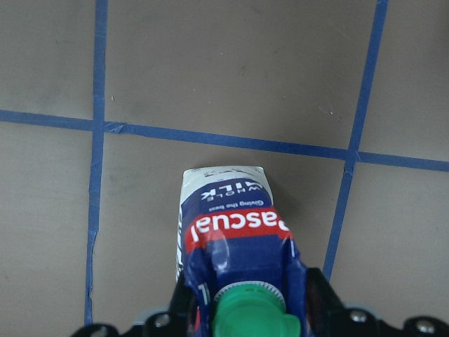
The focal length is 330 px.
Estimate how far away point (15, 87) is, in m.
0.281
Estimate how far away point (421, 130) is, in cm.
30.5
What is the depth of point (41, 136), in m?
0.291
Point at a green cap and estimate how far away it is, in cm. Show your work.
Location: (248, 310)
Opposite edges: (215, 310), (285, 310)
Apparent size = 285 - 215 = 70 px
True size ≈ 2.7 cm
Distance = focal length * true size / apparent size = 330 * 2.7 / 70 = 12.7 cm
